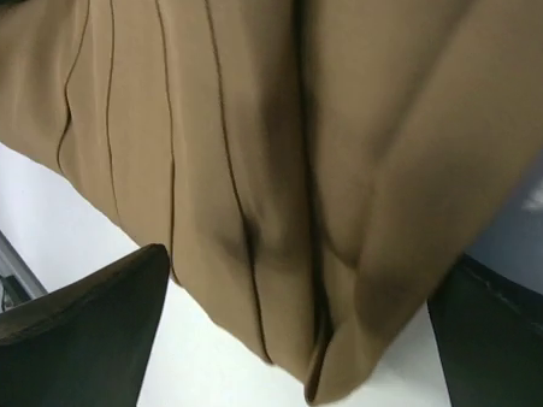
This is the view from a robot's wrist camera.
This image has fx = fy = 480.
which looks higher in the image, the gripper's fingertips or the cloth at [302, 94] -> In the image, the cloth at [302, 94] appears higher than the gripper's fingertips.
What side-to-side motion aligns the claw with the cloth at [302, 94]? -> 0.3cm to the right or so.
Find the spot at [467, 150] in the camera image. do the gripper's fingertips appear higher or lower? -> In the camera image, the gripper's fingertips appear lower than the spot at [467, 150].
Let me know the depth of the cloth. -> The depth is 13.4cm.
